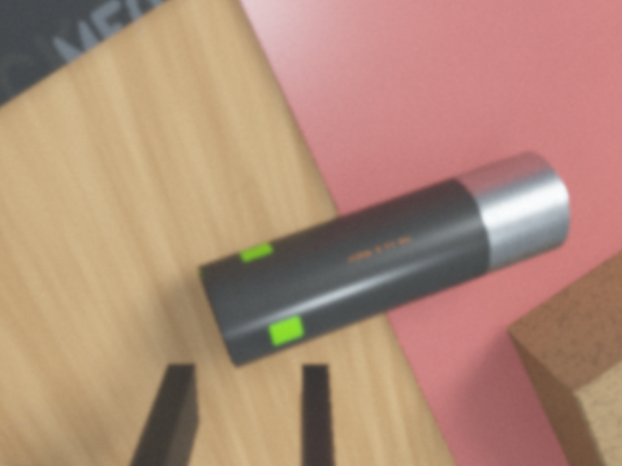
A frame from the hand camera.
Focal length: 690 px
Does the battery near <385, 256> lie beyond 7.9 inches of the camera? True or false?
false

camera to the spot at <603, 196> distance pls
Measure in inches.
6.4 inches from the camera.

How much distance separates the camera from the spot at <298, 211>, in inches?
Close to 5.5 inches.

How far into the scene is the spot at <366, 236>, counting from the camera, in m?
Approximately 0.127 meters.

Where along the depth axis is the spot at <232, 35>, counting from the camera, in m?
Roughly 0.123 meters from the viewpoint.

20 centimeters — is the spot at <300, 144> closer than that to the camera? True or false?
true

